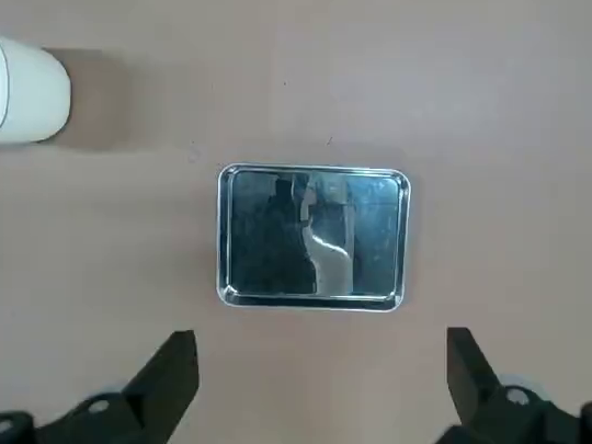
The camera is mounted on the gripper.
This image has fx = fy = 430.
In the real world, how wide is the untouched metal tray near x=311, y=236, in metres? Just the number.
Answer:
0.266
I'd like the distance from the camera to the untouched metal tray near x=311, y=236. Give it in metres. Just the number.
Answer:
0.603
